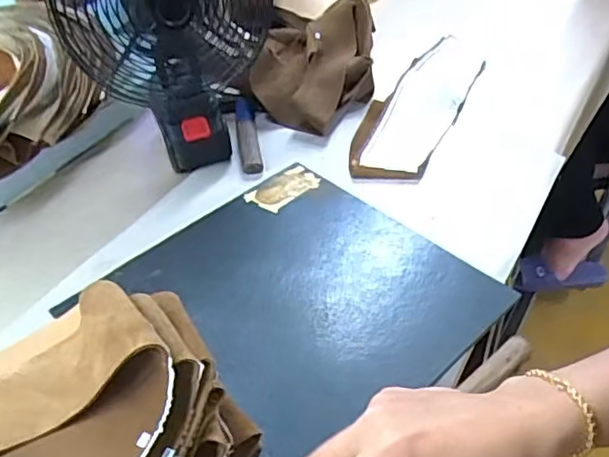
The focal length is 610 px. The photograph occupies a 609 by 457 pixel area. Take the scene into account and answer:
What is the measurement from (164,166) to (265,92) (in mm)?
158

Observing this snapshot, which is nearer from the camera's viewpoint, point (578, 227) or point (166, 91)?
point (166, 91)

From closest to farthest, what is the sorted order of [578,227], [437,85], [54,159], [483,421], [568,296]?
[483,421] → [54,159] → [437,85] → [578,227] → [568,296]

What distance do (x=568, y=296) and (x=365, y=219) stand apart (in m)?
1.062

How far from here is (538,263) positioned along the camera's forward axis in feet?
4.397

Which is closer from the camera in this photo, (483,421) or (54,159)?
(483,421)

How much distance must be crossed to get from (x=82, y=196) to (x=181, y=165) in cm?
11.7

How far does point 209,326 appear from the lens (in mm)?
542

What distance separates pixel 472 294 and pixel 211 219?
11.07 inches

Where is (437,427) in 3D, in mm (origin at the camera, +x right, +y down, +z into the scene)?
(65, 97, 287)

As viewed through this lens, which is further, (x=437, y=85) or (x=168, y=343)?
(x=437, y=85)

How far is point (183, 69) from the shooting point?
0.660 meters

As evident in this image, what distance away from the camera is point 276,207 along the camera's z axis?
0.648m

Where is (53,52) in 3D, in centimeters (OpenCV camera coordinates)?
(-29.0, -20.3, 73.7)

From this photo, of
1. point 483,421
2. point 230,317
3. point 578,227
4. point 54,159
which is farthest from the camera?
point 578,227

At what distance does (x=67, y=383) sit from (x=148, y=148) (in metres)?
0.448

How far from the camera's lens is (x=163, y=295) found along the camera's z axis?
405mm

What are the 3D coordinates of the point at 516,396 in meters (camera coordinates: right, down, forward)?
(0.111, 0.088, 0.308)

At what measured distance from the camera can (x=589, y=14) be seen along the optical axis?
41.81 inches

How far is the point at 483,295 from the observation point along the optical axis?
533mm

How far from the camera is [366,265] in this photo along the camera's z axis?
0.577 m

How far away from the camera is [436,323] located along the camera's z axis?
0.521 m

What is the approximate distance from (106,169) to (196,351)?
1.470 ft
